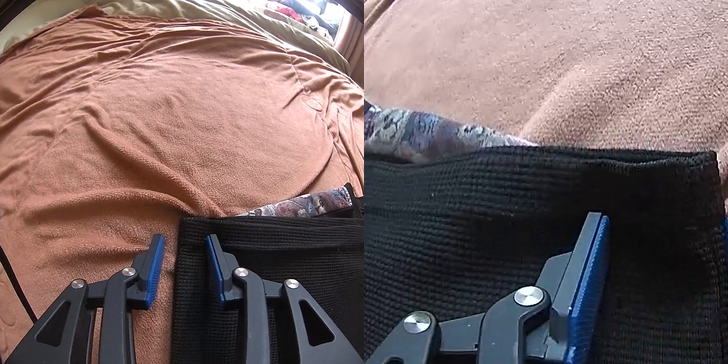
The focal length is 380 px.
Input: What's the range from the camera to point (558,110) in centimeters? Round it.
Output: 21 cm
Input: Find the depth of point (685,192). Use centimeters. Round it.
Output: 12 cm
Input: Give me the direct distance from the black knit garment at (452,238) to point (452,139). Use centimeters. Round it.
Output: 6 cm
